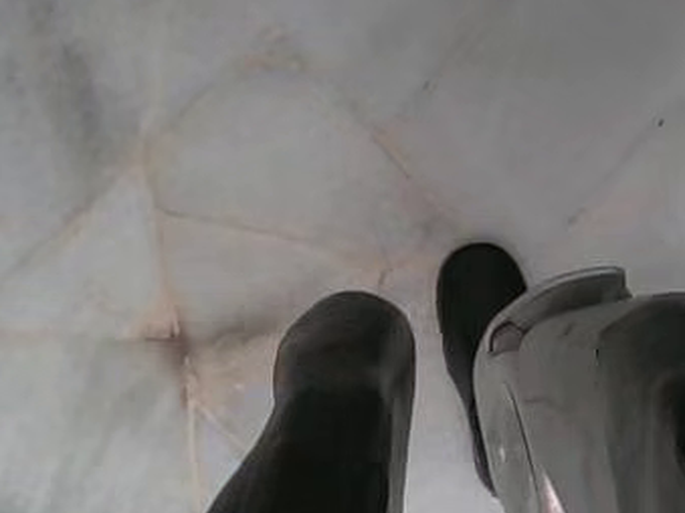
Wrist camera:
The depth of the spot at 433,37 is 59 cm.
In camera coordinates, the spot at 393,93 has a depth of 60 cm.
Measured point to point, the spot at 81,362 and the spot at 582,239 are 38 cm apart.
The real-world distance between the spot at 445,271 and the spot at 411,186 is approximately 7 cm.
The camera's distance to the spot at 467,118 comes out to 59 cm.
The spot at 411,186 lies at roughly 60 cm from the camera.
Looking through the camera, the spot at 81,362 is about 63 cm away.
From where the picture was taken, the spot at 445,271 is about 60 cm away.
